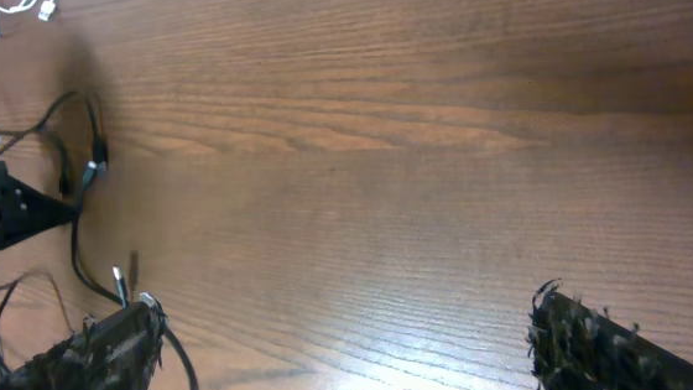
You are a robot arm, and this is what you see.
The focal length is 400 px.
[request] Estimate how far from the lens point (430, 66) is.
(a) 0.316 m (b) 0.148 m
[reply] a
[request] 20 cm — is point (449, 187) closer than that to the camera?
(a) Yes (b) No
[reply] b
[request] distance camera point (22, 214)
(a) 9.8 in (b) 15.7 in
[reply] b
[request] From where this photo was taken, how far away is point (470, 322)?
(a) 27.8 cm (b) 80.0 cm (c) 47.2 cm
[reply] a
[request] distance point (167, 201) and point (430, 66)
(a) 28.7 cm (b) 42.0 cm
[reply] a
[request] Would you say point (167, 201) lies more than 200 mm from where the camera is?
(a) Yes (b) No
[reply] a
